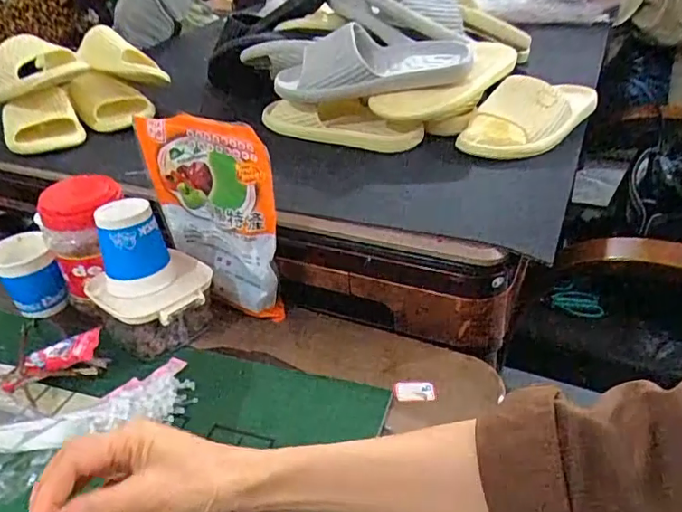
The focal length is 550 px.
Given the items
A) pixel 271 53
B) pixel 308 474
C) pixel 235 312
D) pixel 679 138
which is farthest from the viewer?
pixel 679 138

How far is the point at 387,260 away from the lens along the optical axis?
22.29 inches

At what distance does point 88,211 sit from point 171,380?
20.8cm

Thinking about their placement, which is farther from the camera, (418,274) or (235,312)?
(235,312)

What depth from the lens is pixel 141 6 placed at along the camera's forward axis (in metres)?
1.19

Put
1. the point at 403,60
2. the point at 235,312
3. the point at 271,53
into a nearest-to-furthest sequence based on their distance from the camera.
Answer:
the point at 235,312
the point at 403,60
the point at 271,53

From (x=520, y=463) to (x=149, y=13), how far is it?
1232mm

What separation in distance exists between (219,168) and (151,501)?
12.57 inches

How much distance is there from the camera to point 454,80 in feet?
2.30

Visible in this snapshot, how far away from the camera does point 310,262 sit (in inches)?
24.17

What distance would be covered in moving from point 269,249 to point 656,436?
15.29 inches

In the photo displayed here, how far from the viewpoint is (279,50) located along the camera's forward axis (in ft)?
2.56

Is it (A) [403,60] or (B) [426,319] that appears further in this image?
(A) [403,60]

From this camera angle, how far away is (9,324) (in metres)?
0.61

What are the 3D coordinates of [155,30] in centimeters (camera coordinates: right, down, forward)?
(-42.1, -51.1, 124.2)

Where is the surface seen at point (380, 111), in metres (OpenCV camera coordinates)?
(0.050, -0.185, 0.703)

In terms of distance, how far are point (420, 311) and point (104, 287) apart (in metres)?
0.33

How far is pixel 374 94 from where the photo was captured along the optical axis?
2.277ft

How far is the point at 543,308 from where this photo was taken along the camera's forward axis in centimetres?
88.5

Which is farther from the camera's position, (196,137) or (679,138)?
(679,138)

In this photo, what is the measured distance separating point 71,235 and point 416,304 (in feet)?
1.23

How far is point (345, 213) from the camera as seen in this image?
0.70 m

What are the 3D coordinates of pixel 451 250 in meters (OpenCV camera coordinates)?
(0.108, -0.006, 0.532)
